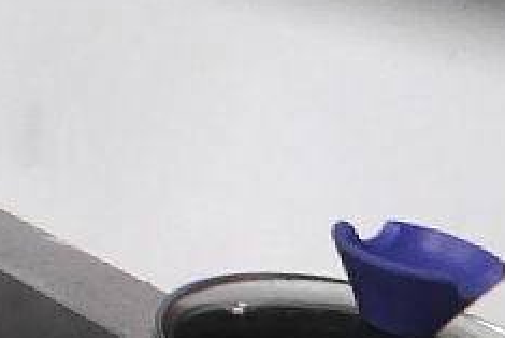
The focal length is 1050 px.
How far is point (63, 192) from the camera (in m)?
0.888
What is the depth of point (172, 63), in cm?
77.1
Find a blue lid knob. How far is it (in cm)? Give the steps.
Pixel: (413, 276)
Edges: (349, 279), (499, 279)
Apparent size = 499 - 349 = 150 px
True size ≈ 5.1 cm
Distance = focal length × true size / apparent size = 1050 × 5.1 / 150 = 35.7 cm
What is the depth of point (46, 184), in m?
0.902
